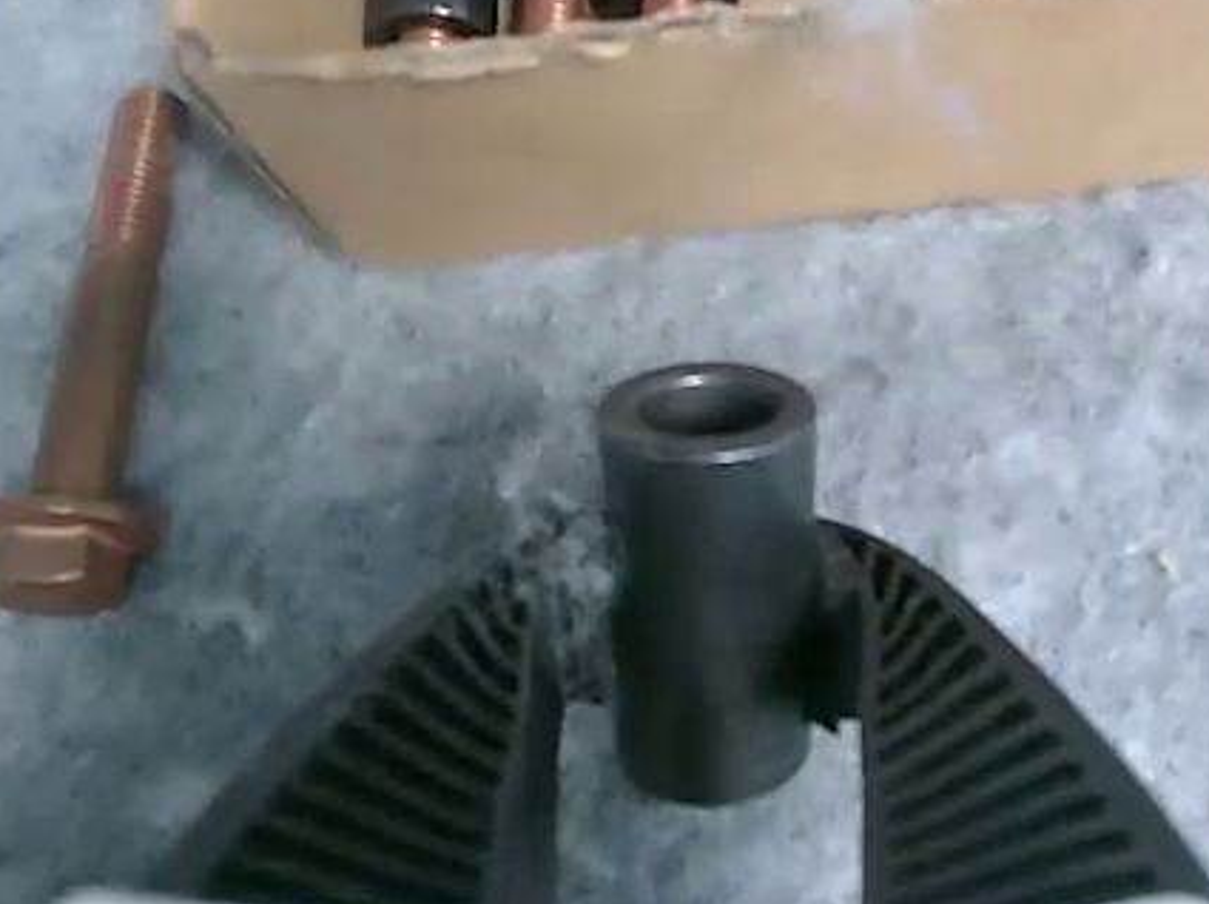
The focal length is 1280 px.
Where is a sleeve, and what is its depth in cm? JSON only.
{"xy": [706, 473], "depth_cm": 10.1}
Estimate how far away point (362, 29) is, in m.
0.183
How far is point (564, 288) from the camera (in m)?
0.179
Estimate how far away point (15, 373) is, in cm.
17.8
